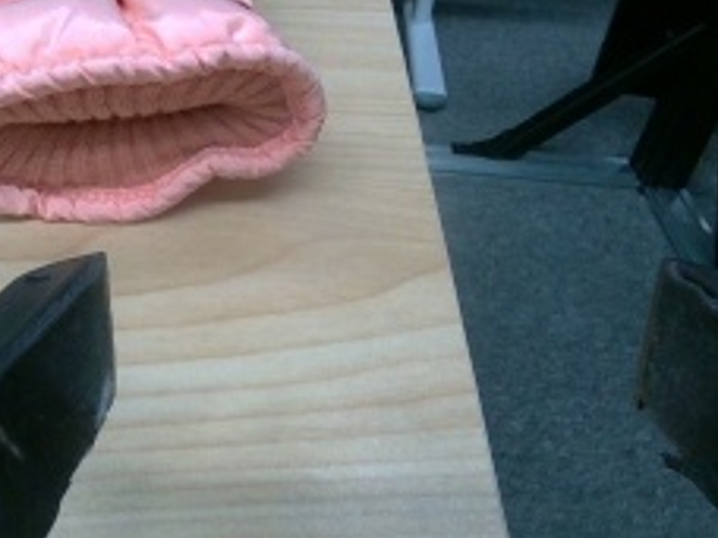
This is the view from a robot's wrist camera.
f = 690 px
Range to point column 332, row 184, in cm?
Approx. 20.5 centimetres
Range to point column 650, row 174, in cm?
Approx. 130.5 centimetres
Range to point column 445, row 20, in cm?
Approx. 177.2 centimetres
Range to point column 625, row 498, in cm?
Approx. 84.5 centimetres
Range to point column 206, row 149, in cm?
Approx. 17.7 centimetres
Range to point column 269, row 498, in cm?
Approx. 13.0 centimetres
